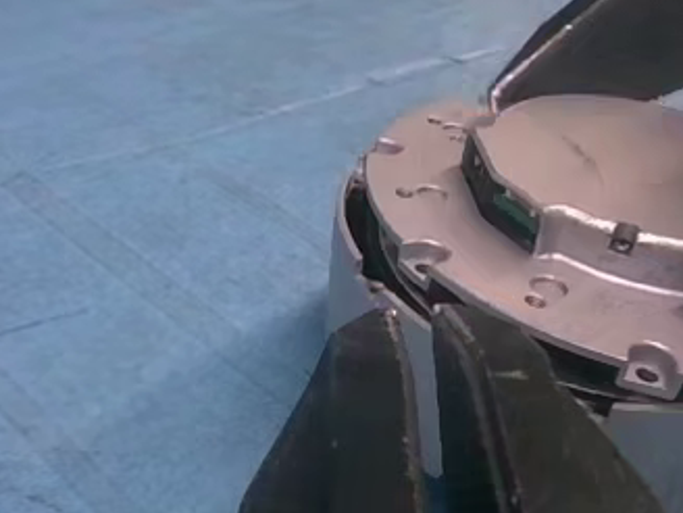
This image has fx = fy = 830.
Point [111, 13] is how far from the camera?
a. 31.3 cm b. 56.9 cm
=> a
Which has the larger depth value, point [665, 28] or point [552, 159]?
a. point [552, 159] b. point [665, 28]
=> b
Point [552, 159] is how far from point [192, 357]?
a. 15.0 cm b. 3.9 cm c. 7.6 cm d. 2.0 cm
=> c
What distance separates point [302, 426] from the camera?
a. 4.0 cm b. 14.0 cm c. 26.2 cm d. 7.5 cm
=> d
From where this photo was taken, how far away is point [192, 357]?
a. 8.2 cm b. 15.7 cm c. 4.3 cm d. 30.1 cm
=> b
